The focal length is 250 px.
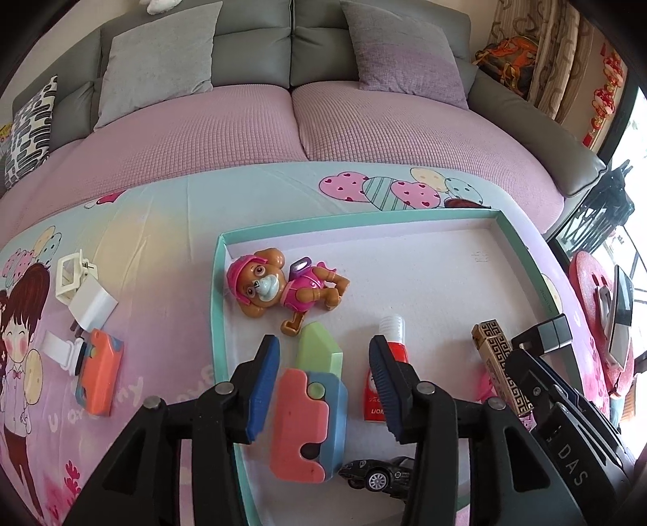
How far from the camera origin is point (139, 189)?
0.830 ft

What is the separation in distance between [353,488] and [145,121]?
0.716m

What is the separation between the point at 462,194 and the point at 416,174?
0.069 metres

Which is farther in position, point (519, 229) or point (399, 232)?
point (519, 229)

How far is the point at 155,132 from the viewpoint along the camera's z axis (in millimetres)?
350

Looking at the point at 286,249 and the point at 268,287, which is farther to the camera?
the point at 286,249

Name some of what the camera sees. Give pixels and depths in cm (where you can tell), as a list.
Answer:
- green block (320, 351): 15.1 cm
- shallow teal-rimmed tray (220, 307): 15.9 cm
- orange toy (99, 376)
- red glue bottle (375, 403)
- black toy car (377, 477): 9.8 cm
- toy dog (278, 287): 15.9 cm

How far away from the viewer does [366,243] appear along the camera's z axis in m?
0.216

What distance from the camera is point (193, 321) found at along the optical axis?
17.2cm

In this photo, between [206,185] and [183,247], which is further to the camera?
[206,185]

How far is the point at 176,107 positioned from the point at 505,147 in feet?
2.775

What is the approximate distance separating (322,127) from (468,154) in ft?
0.958

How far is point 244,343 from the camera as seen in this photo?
0.540 feet

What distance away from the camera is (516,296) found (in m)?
0.200

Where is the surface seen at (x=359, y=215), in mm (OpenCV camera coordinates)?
(31, -52, 198)

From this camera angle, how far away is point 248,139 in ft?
1.134

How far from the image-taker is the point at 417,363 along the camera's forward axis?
16.4 centimetres

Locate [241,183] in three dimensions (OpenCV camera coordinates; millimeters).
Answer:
(-94, -110, 261)
